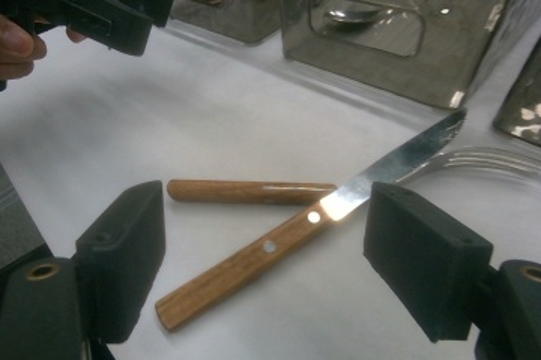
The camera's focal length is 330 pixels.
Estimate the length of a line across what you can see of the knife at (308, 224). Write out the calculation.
Actual span ≈ 19.0 cm
Endpoints: (159, 320), (459, 128)
Apparent span = sqrt((459 - 159)^2 + (320 - 128)^2) = 356 px
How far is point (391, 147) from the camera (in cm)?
20.8
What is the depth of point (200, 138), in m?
0.24
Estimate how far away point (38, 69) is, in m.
0.36
